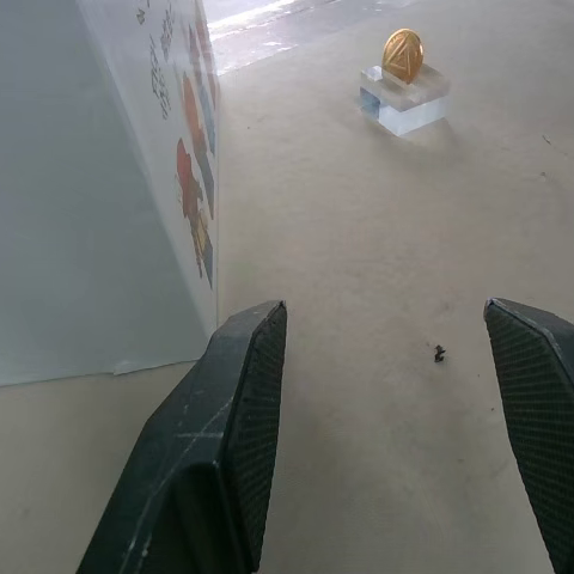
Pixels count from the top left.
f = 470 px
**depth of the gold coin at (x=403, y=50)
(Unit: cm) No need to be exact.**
approximately 21 cm

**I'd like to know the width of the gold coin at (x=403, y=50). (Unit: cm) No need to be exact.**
approximately 2 cm

